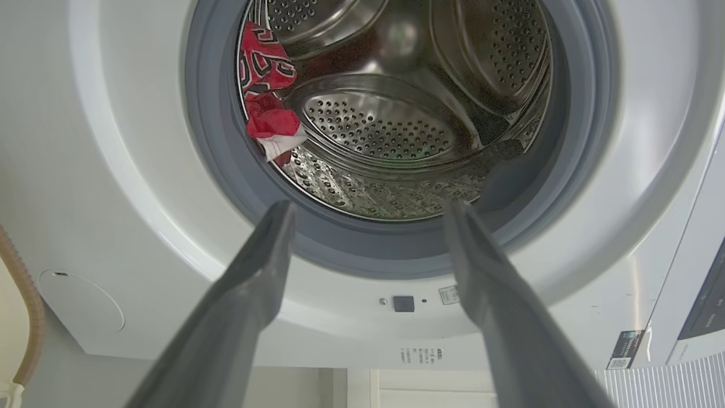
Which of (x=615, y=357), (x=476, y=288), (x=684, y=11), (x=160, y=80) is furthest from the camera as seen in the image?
(x=615, y=357)

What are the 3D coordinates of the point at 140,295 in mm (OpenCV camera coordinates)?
(-253, 104, 445)

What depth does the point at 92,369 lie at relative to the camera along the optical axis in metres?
0.58

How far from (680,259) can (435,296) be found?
23.3cm

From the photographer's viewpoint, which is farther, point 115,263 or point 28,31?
point 115,263

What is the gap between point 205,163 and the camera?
0.36m

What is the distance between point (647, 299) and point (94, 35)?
0.55 m

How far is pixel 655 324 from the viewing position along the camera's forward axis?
0.38m

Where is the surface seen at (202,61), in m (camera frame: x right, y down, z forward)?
(-0.129, -0.115, 0.307)

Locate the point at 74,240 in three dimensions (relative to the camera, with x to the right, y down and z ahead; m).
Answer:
(-0.306, 0.039, 0.412)

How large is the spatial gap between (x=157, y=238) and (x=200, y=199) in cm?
6.0

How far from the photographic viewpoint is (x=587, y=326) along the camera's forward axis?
1.274ft

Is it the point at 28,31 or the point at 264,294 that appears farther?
the point at 28,31

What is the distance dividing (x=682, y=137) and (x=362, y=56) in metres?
0.50

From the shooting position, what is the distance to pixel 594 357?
1.359 ft

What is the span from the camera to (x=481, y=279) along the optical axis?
8.2 cm

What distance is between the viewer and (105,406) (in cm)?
59.9

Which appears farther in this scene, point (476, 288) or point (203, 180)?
point (203, 180)

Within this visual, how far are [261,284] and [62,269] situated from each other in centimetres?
48.2

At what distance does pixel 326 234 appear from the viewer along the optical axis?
1.359 ft

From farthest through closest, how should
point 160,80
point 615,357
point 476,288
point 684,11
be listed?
point 615,357 → point 160,80 → point 684,11 → point 476,288

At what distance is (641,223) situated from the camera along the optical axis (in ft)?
1.05

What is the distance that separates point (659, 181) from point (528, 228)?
0.367ft
